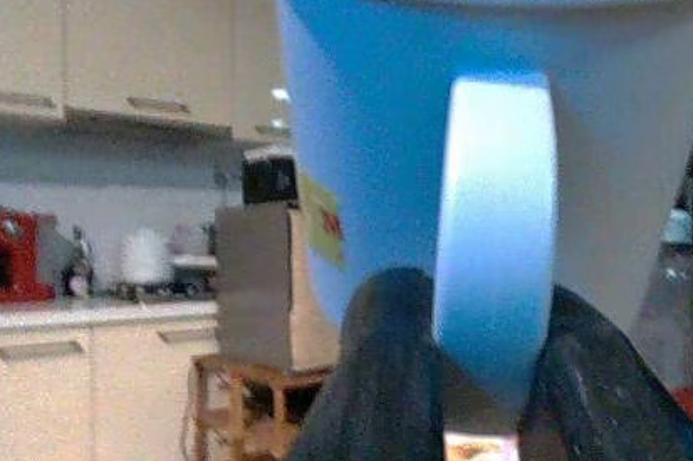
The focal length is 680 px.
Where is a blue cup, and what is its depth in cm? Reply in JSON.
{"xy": [504, 37], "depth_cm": 9.0}
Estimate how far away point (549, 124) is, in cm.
8.0
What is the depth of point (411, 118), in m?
0.10
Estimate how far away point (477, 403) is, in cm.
7.9
